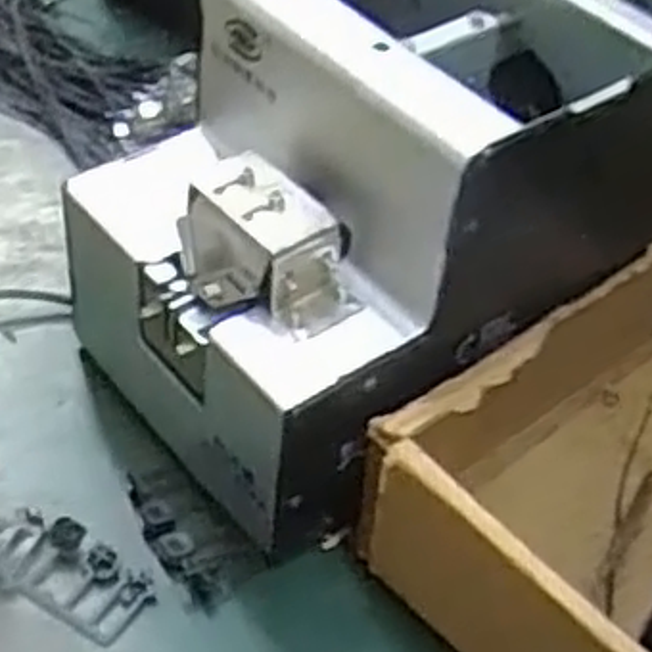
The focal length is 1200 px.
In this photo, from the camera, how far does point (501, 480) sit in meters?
0.422

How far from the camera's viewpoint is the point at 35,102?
0.554 m

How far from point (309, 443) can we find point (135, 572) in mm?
72

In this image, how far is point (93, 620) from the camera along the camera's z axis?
36.9 centimetres

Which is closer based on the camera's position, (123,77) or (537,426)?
(537,426)

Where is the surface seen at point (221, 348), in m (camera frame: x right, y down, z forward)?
(-0.031, 0.007, 0.357)

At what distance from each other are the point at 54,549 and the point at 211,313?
93 mm

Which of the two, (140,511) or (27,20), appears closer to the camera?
(140,511)

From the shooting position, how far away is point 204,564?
0.385 meters

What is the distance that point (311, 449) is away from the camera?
36.6 centimetres

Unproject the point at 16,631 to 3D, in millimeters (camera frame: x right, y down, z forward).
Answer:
(-95, 94, 363)

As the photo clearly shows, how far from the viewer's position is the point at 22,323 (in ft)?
1.499

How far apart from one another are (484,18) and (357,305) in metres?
0.103

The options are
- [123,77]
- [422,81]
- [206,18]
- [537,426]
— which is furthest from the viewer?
[123,77]

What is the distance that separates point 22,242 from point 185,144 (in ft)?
0.341

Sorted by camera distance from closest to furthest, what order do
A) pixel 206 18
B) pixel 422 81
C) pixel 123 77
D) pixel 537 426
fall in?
pixel 422 81 → pixel 206 18 → pixel 537 426 → pixel 123 77

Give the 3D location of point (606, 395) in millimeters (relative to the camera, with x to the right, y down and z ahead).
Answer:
(104, 26, 456)

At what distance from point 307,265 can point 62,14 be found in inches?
12.29

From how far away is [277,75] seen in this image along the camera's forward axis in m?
0.373

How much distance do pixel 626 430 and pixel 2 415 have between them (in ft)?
0.745

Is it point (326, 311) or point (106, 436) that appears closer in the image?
point (326, 311)

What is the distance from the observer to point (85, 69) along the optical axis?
1.845 feet

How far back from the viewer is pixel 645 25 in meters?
0.364
